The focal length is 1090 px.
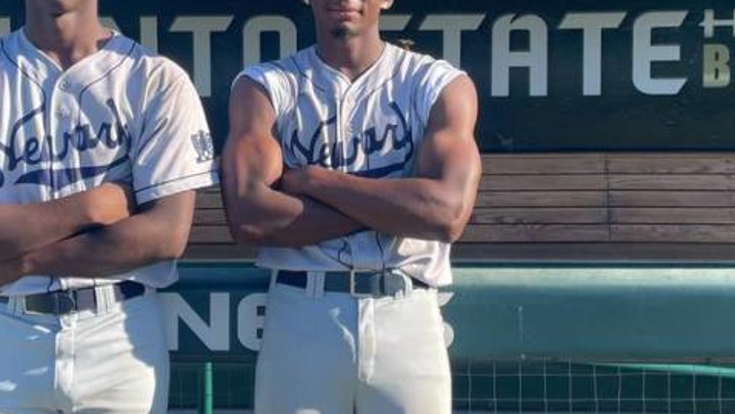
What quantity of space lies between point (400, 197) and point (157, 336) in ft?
1.90

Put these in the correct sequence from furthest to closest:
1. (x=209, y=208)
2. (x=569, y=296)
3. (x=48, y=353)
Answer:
(x=209, y=208), (x=569, y=296), (x=48, y=353)

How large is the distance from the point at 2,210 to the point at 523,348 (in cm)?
119

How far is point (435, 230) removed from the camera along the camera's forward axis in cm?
222

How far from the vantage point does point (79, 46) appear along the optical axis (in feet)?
7.36

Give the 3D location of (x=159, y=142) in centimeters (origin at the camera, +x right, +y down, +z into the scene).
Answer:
(-42, -13, 218)

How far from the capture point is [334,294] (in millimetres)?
2295

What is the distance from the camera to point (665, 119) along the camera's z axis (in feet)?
14.4

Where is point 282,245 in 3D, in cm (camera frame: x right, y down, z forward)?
(-18, 8, 226)

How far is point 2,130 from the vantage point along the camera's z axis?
2.17 meters

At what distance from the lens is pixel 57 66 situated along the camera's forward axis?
2227mm

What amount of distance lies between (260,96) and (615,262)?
7.65 ft

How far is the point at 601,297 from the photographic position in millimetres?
2521

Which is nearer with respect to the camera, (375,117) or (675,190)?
(375,117)

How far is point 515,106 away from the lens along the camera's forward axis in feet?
14.2

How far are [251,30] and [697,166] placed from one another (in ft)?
6.09

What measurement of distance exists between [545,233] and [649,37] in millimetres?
882

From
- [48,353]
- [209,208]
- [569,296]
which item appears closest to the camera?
[48,353]

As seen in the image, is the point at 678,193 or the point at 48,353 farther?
the point at 678,193

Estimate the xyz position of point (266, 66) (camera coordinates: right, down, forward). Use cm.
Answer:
(-23, -31, 242)

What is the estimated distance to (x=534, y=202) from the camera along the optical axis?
4.46m

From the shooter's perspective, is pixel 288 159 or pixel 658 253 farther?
pixel 658 253

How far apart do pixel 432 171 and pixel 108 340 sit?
742 millimetres
